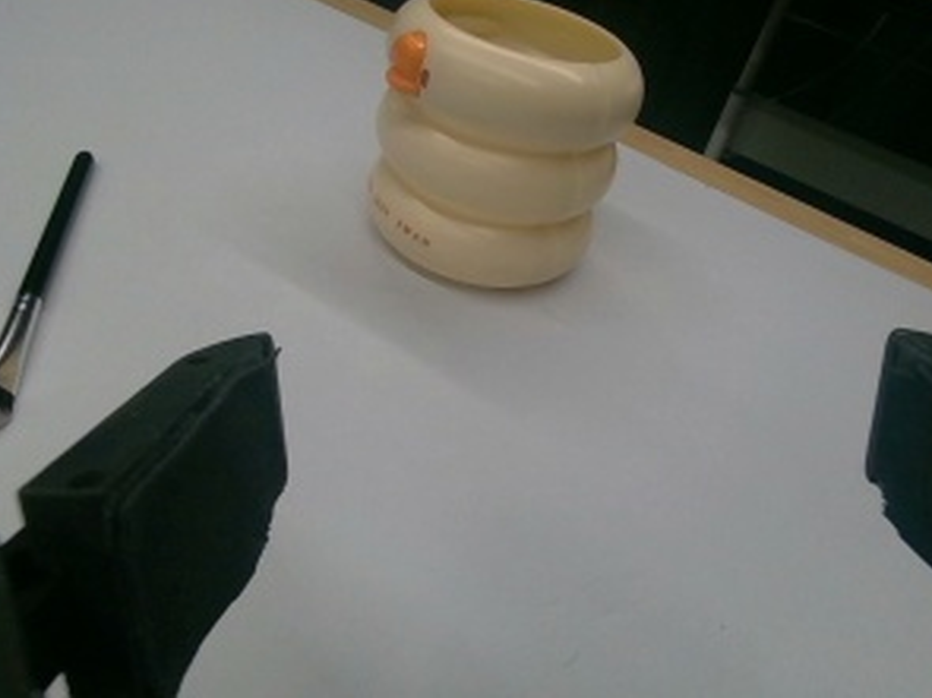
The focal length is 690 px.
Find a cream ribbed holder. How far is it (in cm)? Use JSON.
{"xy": [516, 80], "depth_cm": 23.5}
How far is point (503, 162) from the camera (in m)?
0.25
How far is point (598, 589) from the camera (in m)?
0.20
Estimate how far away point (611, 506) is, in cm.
22.4
